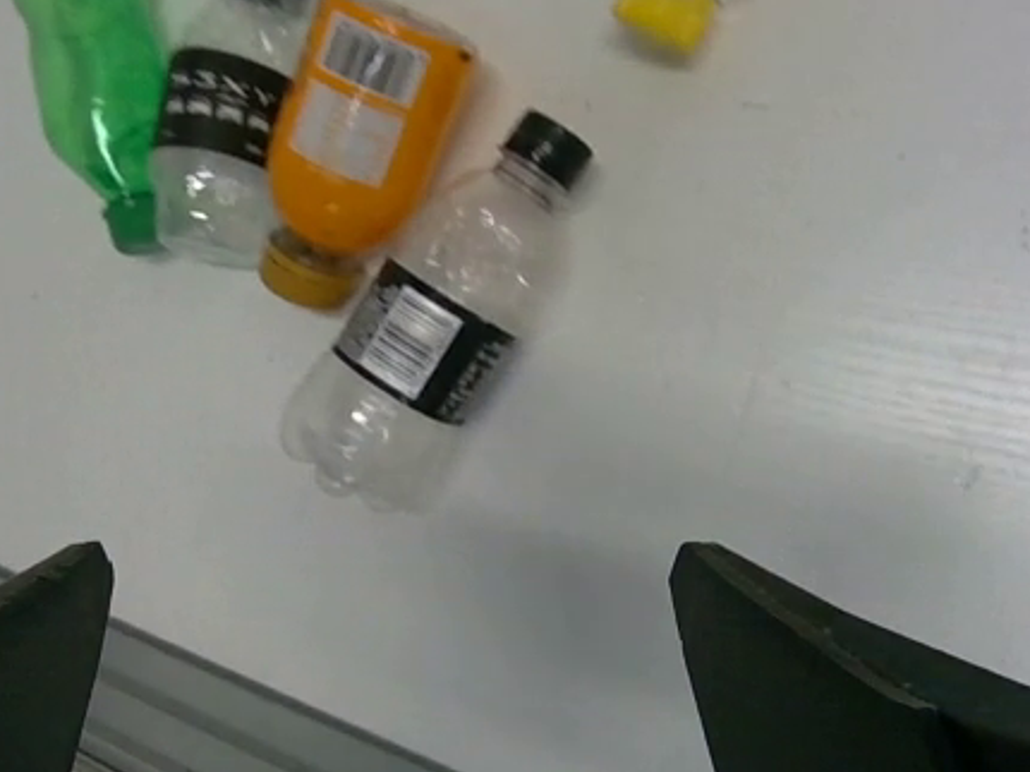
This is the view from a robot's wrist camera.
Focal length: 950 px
Q1. For grasp planning, which is the physically smaller object: the orange bottle or the dark label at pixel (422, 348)?
A1. The dark label.

Q2. the spot where the dark label at pixel (422, 348) is: what camera-relative move (left/right, up/down, forward/back) gets the orange bottle at pixel (384, 75) there? Give it in millimeters. Roughly is fine.
A2. 13 mm to the right; 96 mm down; 1 mm forward.

